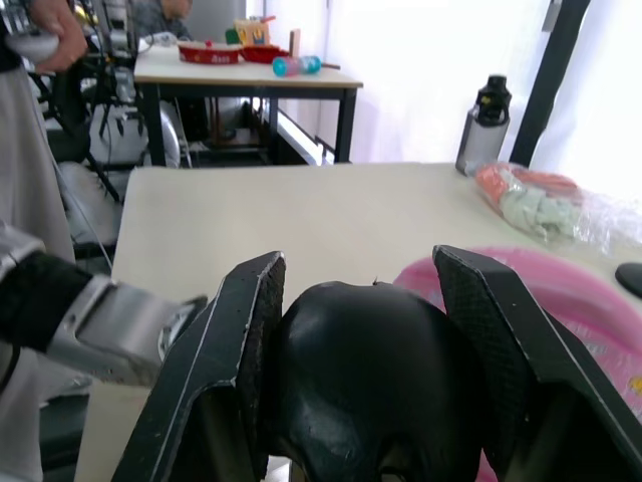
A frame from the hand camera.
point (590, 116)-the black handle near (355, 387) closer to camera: black handle near (355, 387)
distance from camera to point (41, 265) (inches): 10.5
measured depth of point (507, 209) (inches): 24.7
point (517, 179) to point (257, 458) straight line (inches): 27.8
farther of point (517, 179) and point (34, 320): point (517, 179)
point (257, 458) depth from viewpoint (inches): 2.5
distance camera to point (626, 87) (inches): 28.8
